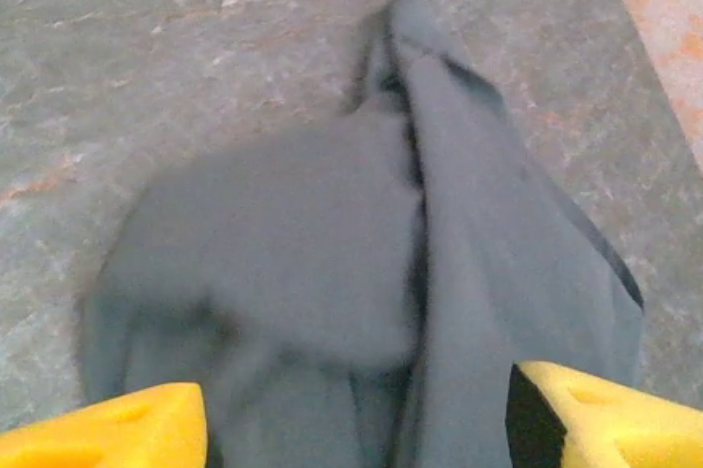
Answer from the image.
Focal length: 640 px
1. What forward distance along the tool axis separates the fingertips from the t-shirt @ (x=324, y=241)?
Close to 0.226 m.
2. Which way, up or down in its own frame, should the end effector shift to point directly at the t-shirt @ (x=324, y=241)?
Shift down.
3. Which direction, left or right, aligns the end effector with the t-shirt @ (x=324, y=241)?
Pretty sure it's left.
